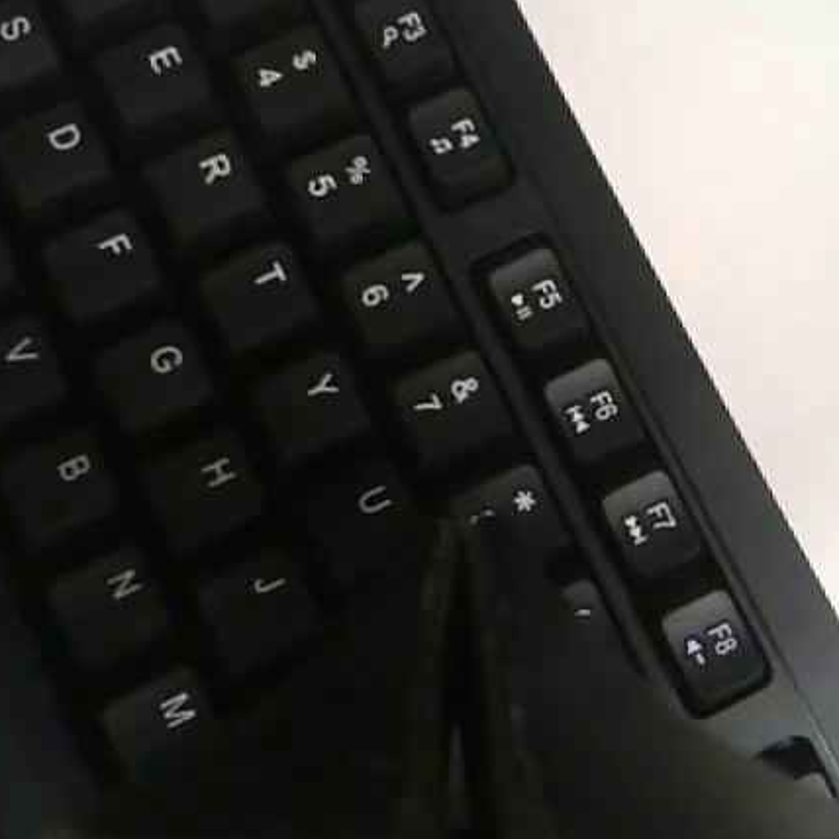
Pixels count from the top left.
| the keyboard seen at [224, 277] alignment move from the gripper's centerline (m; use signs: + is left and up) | (0.035, 0.035) |
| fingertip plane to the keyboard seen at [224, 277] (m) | 0.041 |
